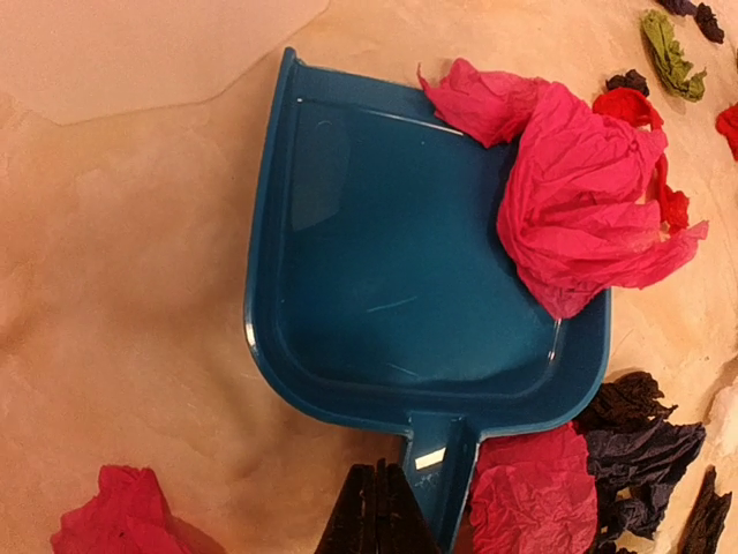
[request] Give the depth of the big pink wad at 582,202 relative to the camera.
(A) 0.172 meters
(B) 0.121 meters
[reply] (B)
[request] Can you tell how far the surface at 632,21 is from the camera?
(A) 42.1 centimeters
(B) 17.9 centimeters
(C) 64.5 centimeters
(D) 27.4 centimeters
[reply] (B)
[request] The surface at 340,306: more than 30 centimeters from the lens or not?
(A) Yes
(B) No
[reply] (B)
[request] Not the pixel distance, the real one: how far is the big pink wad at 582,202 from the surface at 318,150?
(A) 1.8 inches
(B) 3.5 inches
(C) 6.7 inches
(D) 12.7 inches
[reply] (B)
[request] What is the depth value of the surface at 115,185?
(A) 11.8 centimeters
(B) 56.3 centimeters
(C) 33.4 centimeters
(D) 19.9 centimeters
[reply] (A)
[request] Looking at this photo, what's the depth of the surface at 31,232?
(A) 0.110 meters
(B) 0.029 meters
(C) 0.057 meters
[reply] (A)
